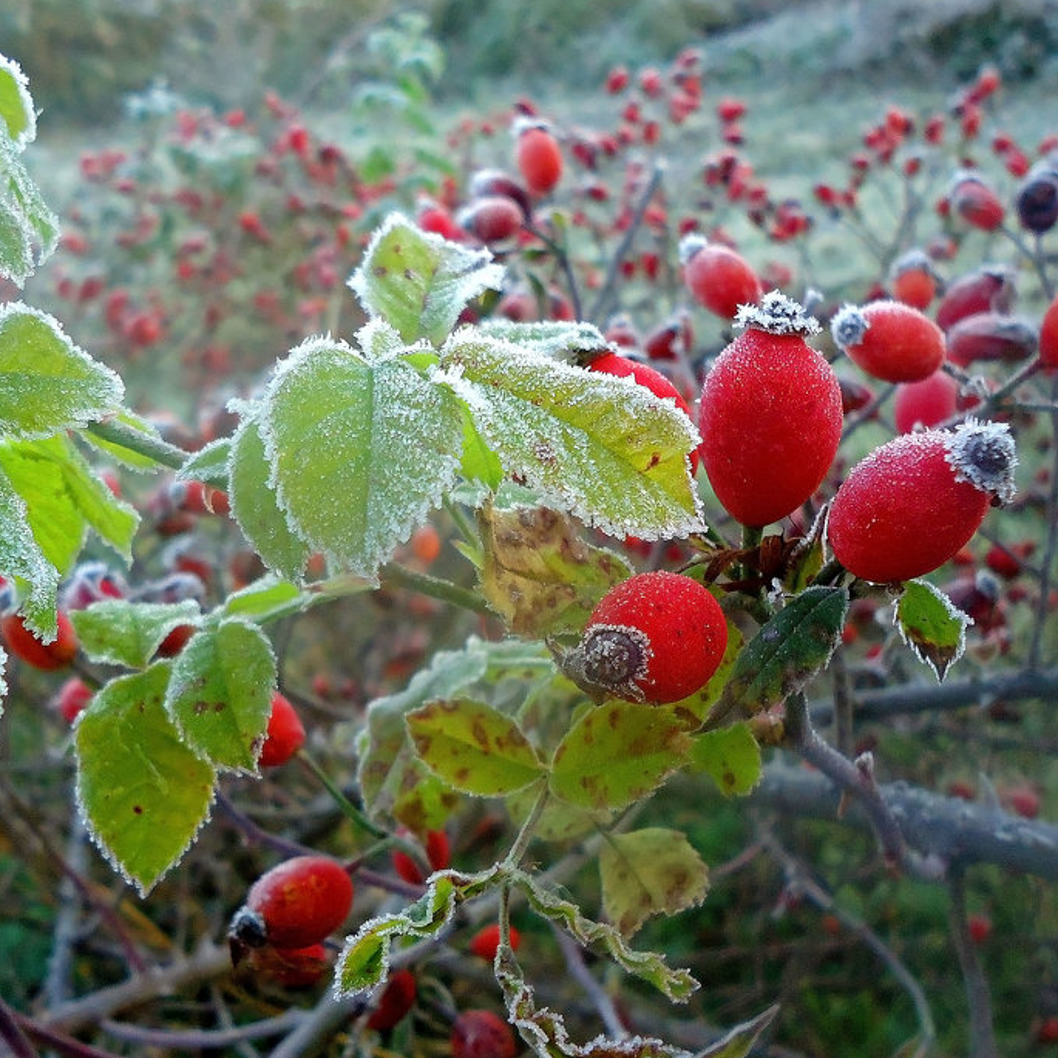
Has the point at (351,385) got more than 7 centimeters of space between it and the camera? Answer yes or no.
yes
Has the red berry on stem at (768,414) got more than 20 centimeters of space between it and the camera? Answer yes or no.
no
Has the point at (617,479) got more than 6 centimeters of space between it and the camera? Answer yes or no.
yes
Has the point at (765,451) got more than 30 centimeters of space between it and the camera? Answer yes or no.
no
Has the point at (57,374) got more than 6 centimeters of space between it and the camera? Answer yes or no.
yes
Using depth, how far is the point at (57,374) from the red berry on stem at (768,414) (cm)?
I get 6.8 centimeters.
